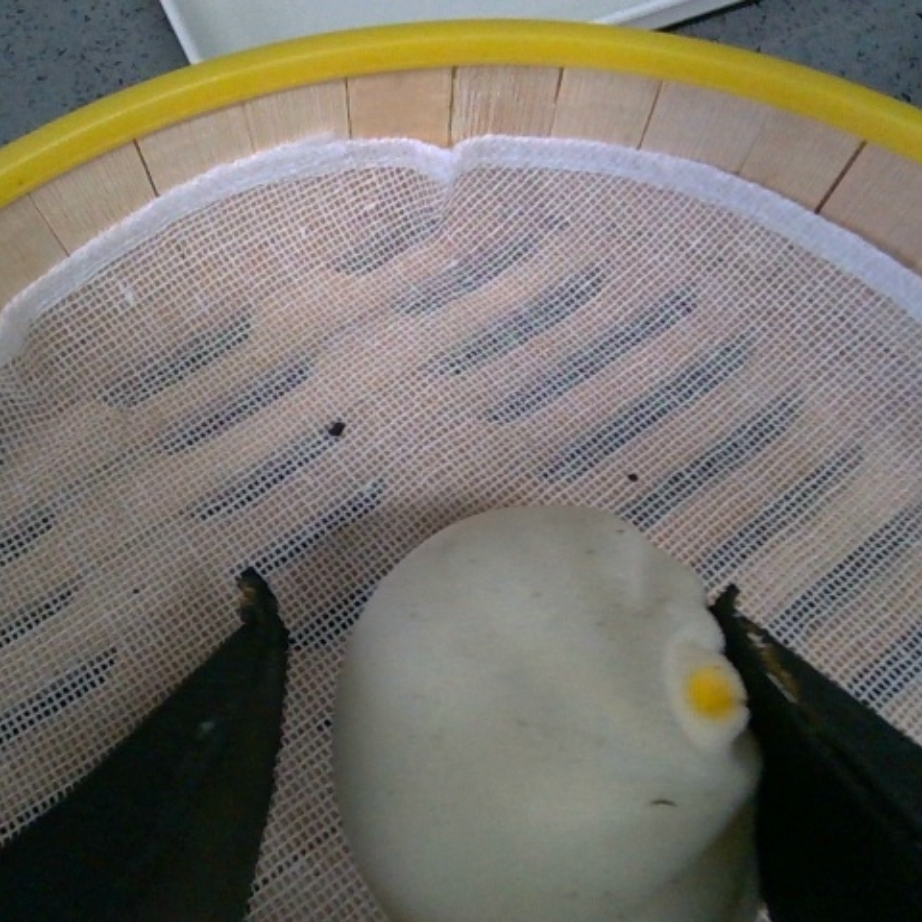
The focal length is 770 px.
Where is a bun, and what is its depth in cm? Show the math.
Pixel: (544, 728)
Edge pixels: (335, 713), (748, 713)
Size in pixels = 748 - 335 = 413 px
True size: about 4.3 cm
Distance = focal length * true size / size in pixels = 770 * 4.3 / 413 = 8.0 cm
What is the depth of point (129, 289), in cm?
12.7
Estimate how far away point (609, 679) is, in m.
0.076
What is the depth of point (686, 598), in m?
0.083
